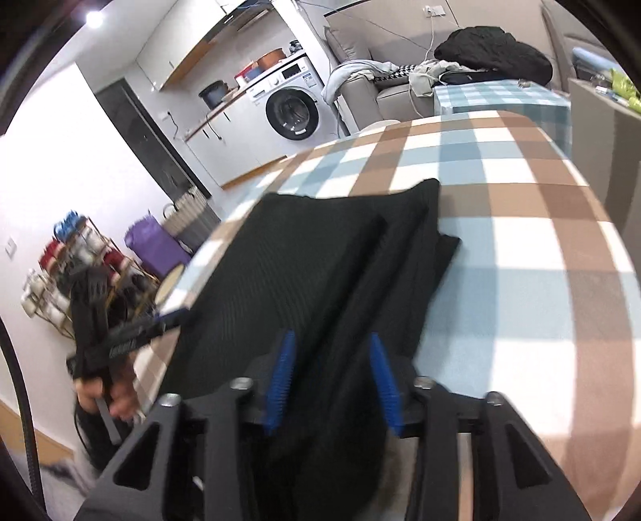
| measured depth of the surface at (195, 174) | 10.3 feet |
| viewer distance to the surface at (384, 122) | 4.8 feet |
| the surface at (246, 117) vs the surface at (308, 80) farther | The surface at (246, 117) |
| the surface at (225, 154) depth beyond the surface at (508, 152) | 8.1 feet |
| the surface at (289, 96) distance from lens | 5.7 feet |
